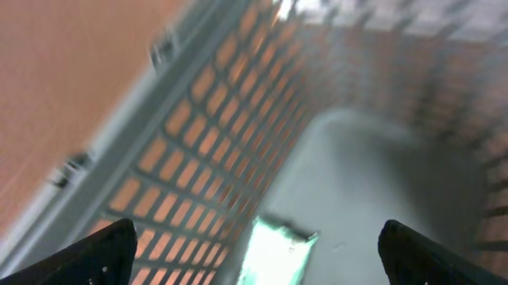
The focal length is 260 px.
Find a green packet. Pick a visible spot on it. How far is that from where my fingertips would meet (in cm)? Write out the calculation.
Where the fingertips would meet: pixel (253, 234), depth ≈ 9.5 cm
Green packet: pixel (279, 248), depth ≈ 33.3 cm
Forward = object depth − fingertip depth = 33.3 − 9.5 = 23.8 cm
Right of the fingertips ≈ 3.2 cm
Down from the fingertips ≈ 10.3 cm
Straight-line distance = √(forward² + right² + down²) = √(23.8² + 3.2² + 10.3²) = 26.1 cm
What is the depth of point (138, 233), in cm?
21.4
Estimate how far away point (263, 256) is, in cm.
33.4
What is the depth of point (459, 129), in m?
0.289
